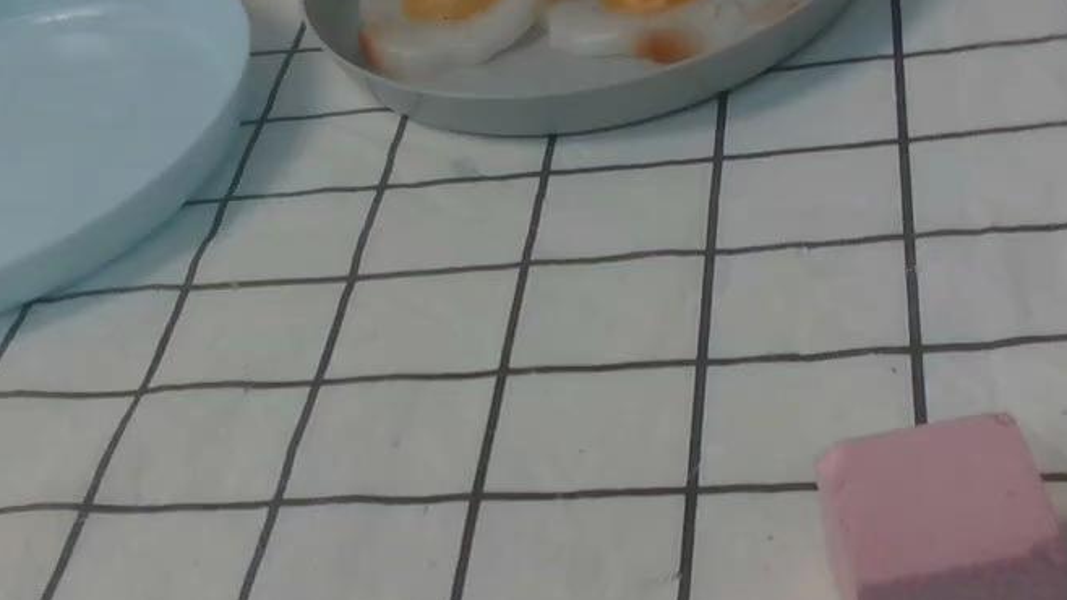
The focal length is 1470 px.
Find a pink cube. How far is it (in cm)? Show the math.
Pixel: (942, 550)
Opposite edges: (835, 573), (1061, 537)
Apparent span = √((1061 - 835)² + (573 - 537)²) = 229 px
Actual span ≈ 3.7 cm
Distance = focal length × actual span / apparent span = 1470 × 3.7 / 229 = 23.8 cm
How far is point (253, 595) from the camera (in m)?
0.319
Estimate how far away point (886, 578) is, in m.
0.243
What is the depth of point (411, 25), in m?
0.464
